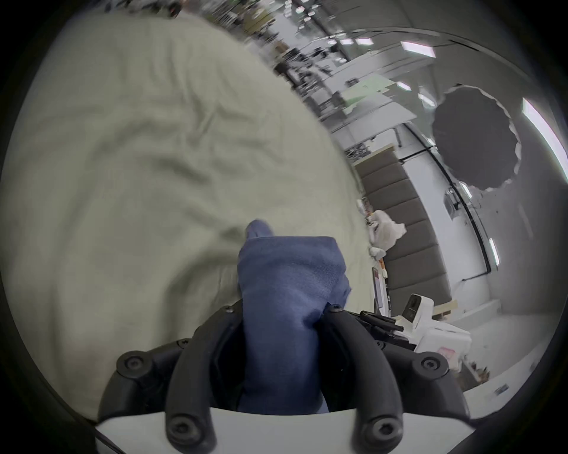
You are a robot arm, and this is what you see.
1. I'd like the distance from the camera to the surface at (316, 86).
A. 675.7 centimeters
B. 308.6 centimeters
B
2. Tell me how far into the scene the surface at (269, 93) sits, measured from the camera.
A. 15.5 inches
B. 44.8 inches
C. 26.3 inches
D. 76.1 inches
A
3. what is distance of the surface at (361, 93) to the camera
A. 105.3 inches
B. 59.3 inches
A
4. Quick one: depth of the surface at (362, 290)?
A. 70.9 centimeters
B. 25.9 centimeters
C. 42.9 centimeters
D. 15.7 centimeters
C
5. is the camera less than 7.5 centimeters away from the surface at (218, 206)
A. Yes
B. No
B
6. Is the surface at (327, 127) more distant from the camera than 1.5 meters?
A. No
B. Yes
B
